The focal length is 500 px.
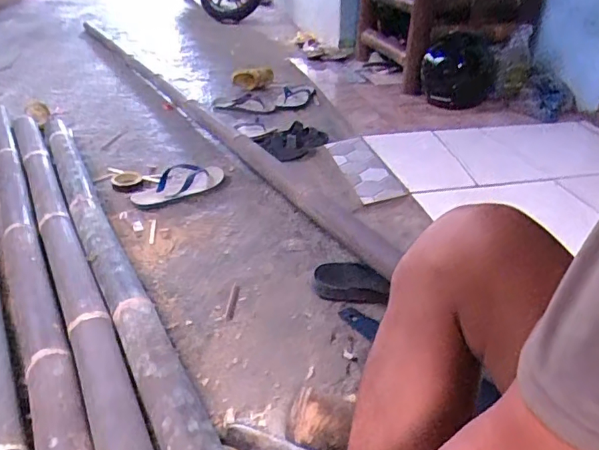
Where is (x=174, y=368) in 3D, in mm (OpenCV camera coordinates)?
(-187, 215, 751)

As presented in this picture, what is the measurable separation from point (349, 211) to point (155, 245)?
1.552 feet

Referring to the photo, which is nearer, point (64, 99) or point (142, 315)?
point (142, 315)

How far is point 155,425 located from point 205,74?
1.832m

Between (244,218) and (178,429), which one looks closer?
(178,429)

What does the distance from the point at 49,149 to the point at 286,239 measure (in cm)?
75.2

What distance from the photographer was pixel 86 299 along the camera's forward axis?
34.95 inches

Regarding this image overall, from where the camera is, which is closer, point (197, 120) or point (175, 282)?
point (175, 282)

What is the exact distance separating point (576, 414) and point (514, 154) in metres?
1.299

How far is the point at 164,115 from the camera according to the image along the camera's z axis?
69.48 inches

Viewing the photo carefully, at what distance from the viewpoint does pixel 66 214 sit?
1108mm

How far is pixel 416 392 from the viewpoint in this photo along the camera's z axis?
17.54 inches

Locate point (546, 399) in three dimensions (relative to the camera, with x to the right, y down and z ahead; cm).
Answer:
(13.7, 9.7, 27.9)

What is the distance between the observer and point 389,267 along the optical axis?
3.426ft

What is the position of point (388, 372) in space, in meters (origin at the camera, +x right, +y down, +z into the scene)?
(0.083, 0.137, 0.468)

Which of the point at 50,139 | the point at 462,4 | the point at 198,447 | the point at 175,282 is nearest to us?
the point at 198,447

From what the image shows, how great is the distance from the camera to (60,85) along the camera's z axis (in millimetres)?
1959

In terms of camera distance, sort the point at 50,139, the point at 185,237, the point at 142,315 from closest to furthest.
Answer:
the point at 142,315 → the point at 185,237 → the point at 50,139

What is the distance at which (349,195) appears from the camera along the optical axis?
131.0 centimetres

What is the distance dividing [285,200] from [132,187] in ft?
1.349

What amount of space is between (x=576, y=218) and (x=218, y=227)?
0.938 meters

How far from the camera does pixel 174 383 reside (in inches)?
28.48

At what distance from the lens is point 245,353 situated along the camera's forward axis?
0.870m
